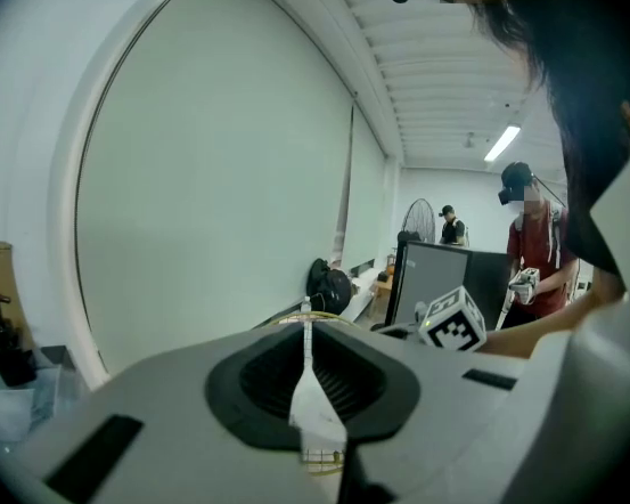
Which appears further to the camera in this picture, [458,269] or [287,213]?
[287,213]

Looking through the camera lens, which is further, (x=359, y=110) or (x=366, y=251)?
(x=366, y=251)

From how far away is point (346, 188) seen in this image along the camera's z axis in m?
1.657

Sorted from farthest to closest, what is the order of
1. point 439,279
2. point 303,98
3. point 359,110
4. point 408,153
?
point 408,153, point 359,110, point 303,98, point 439,279

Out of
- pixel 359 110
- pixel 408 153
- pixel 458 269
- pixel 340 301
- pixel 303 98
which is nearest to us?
pixel 458 269

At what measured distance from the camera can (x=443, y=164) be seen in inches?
115.41

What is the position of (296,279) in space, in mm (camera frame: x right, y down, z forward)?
(-125, 195, 1175)

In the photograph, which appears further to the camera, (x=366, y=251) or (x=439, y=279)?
(x=366, y=251)

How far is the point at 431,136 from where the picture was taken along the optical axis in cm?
227.8

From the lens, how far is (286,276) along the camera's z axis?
1070mm

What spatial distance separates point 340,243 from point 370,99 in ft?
5.626

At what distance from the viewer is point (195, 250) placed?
21.72 inches

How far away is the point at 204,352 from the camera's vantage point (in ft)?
0.210

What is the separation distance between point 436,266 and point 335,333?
725 mm

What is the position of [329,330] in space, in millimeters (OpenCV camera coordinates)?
(9, 47, 98)

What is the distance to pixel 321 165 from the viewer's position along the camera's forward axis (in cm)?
119.0

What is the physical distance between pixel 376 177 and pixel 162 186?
2.678m

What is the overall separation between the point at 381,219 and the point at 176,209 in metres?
3.077

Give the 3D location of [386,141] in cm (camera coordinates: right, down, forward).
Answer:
(119.5, -177.7, 237.2)

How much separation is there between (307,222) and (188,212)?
2.521ft

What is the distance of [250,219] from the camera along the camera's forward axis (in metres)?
0.756

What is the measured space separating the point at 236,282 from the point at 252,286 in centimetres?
10.6

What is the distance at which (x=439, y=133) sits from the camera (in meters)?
2.155
